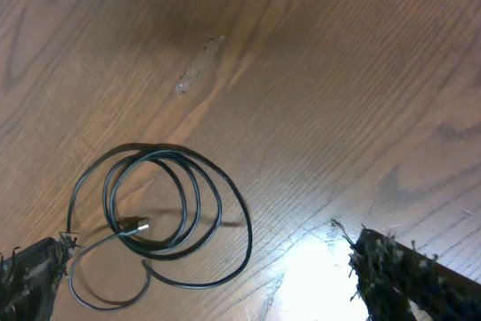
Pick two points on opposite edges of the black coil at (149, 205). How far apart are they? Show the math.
True size ≈ 17.6 cm
Edge pixels: (135, 143), (167, 283)
Size in pixels = √((167 - 135)² + (283 - 143)²) = 144 px
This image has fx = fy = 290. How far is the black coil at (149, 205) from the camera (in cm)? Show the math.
Depth = focal length · true size / size in pixels = 290 · 17.6 / 144 = 35.4 cm
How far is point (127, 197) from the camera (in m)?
0.361
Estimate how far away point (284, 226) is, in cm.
31.5
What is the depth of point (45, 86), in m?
0.380
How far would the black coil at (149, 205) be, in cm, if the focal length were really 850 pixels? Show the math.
Depth = focal length · true size / size in pixels = 850 · 17.6 / 144 = 103.9 cm
